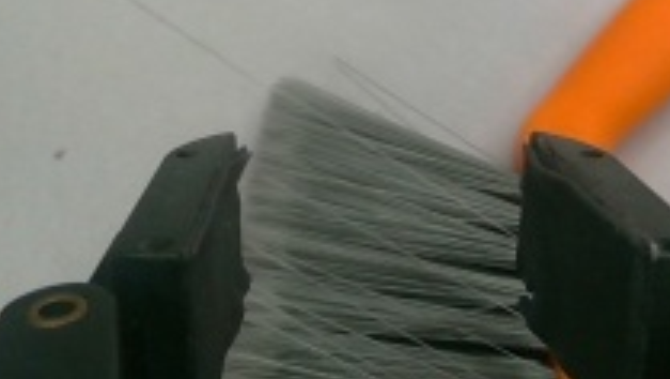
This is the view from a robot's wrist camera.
What's the distance to the surface at (629,17) from the camera position? Tell me briefly.
Answer:
Close to 176 mm.
What's the distance to the surface at (145,223) from the camera position? Tell me briefly.
Answer:
Close to 77 mm.
What's the distance to the surface at (184,110) from the camera position? Tell me briefly.
Answer:
Close to 182 mm.
What's the distance to the surface at (30,303) from the camera position? Tell me briefly.
Answer:
Close to 69 mm.
